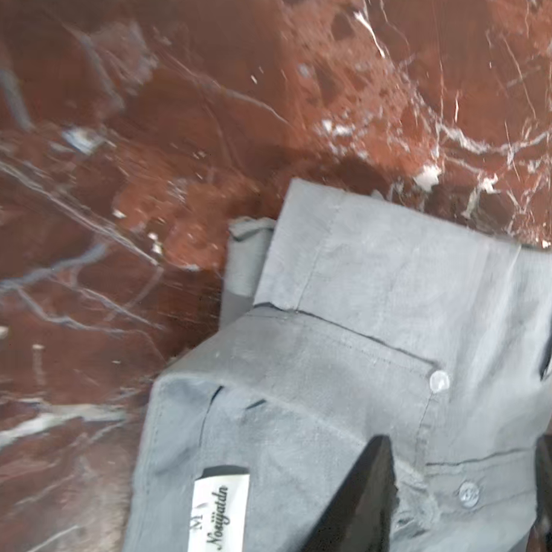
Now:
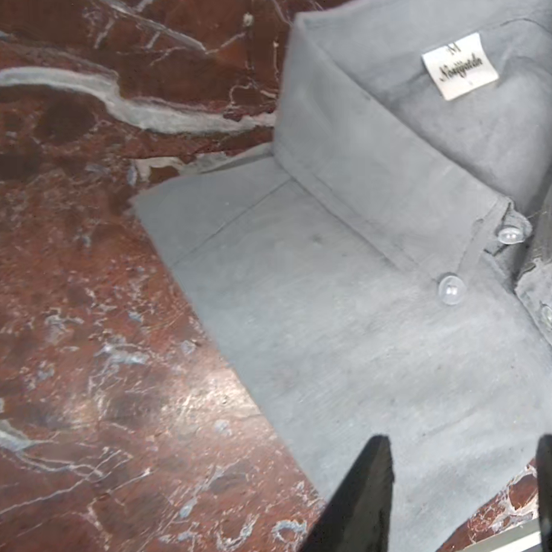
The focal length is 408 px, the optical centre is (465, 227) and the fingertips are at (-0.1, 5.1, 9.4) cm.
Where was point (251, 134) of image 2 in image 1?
[10, 449]
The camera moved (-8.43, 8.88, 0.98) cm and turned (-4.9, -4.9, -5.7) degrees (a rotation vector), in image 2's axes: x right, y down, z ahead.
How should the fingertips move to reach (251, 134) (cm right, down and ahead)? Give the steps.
Same point in image 1: (10, 449)
Lens distortion: small, but non-square pixels can throw off triangulation
Depth ≈ 17.6 cm
Right of the camera ≈ -9.3 cm
Down from the camera ≈ -3.8 cm
From the fingertips = (right, down, depth) − fingertips = (-9.3, -3.8, 17.6) − (-0.1, 5.1, 9.4) = (-9.2, -8.9, 8.2) cm
Would the fingertips close on that exact spot? no
